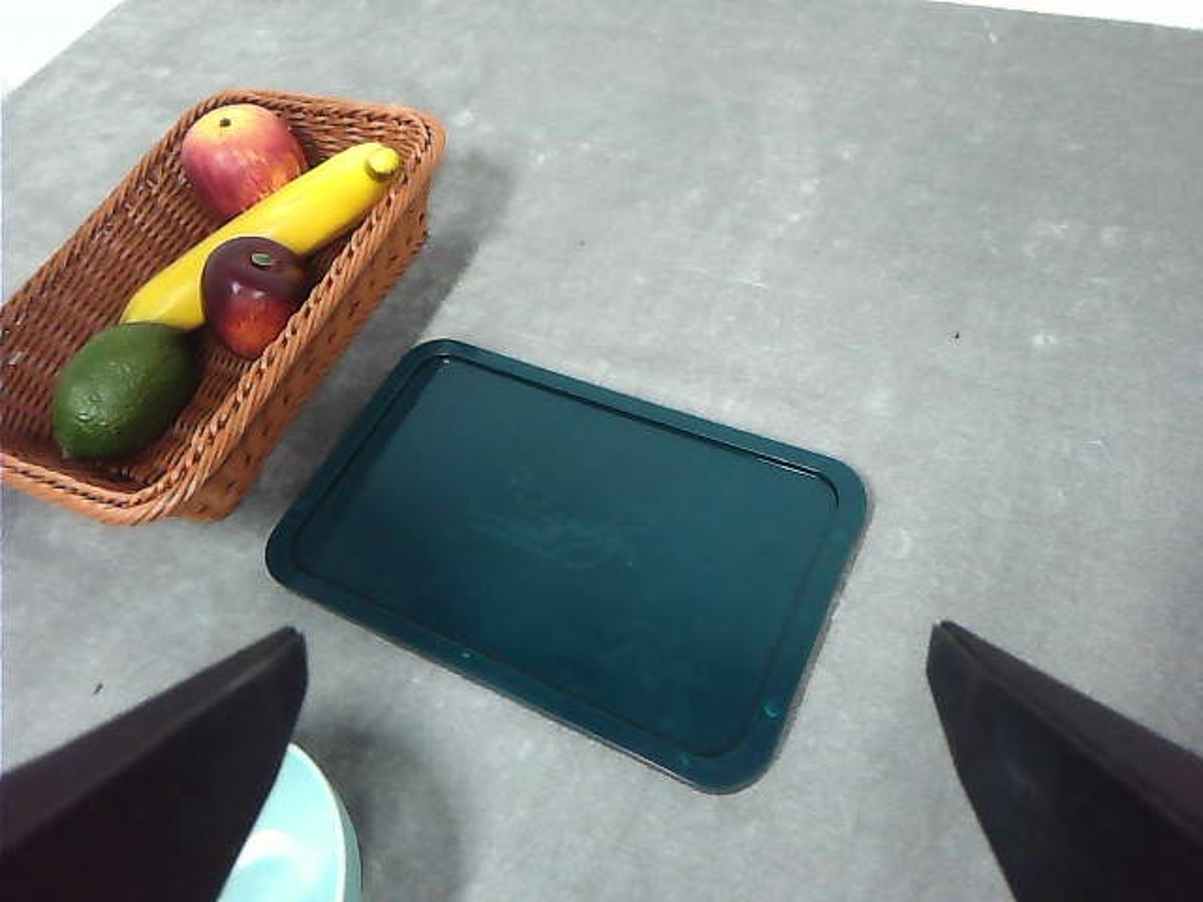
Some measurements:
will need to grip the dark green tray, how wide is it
Around 0.162 m.
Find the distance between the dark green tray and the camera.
Around 0.404 m.
